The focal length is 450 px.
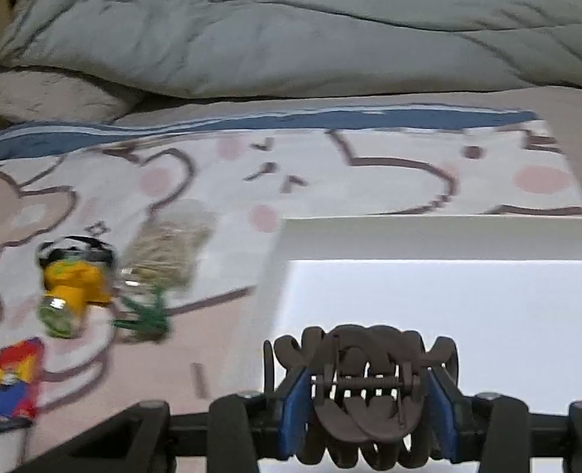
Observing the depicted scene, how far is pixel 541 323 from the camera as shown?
319 mm

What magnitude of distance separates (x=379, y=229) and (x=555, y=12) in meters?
0.55

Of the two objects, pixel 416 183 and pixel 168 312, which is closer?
pixel 168 312

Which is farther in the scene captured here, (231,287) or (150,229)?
(150,229)

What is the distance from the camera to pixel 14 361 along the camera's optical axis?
366 mm

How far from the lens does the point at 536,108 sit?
59.5 cm

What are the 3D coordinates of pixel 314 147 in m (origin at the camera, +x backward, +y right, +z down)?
(-0.535, 0.027, -0.107)

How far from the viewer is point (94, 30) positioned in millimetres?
690

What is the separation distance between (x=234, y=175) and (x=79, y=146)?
0.33 meters

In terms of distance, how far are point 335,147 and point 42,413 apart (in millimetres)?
429

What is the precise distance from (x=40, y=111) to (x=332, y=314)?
0.66 metres

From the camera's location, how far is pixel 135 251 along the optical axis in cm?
44.3

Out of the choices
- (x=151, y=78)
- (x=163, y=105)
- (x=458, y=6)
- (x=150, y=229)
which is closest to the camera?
(x=150, y=229)

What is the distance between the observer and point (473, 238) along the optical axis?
0.37m

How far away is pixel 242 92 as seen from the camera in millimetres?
732

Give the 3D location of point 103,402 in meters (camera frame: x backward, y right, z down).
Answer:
(-0.339, -0.164, 0.135)

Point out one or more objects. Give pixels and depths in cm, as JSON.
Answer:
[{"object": "yellow toy", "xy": [70, 284], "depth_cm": 40.8}, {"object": "tray", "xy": [453, 233], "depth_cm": 37.4}]

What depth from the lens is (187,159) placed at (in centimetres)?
55.9
